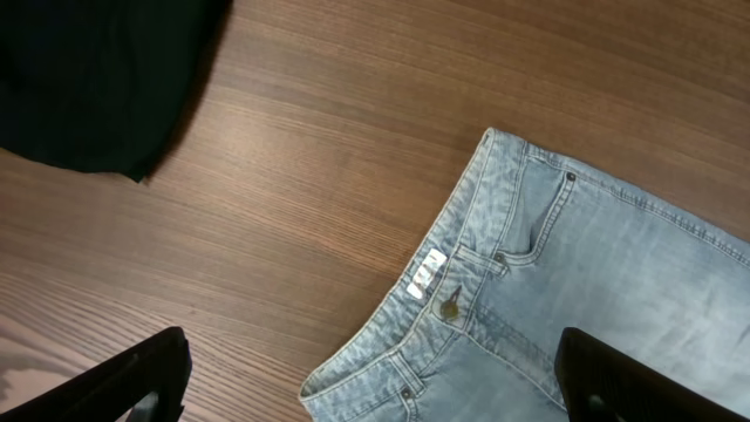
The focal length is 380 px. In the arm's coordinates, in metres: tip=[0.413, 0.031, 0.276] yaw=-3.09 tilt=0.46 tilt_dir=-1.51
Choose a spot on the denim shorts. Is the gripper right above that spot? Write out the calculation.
Denim shorts: pixel (556, 251)
Spot straight below the gripper: (375, 245)
Gap right in the picture ≈ 0.183 m
Gap up in the picture ≈ -0.003 m
Picture right, in the arm's axes = (cos(yaw), sin(yaw)) = (cos(-3.09), sin(-3.09)) = (-0.999, -0.052)
Picture up, in the arm's axes = (-sin(yaw), cos(yaw)) = (0.052, -0.999)
Move = gap right · picture right + gap up · picture up = 0.183 · (-0.999, -0.052) + (-0.003) · (0.052, -0.999) = (-0.183, -0.007) m
New position = tip + move = (0.413, 0.031) + (-0.183, -0.007) = (0.230, 0.024) m
Length of the move = √((-0.183)² + (-0.007)²) = 0.183 m
Lined up (within 0.02 m)? 0.183 ≥ 0.02, so no
